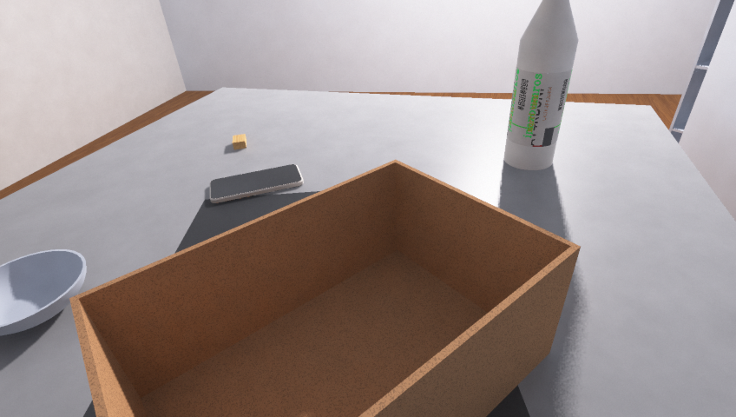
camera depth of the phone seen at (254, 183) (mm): 633
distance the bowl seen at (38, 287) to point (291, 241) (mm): 324
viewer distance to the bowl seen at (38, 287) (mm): 463
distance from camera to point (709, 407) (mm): 309
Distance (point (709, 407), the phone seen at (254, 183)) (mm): 578
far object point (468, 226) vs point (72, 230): point (72, 230)
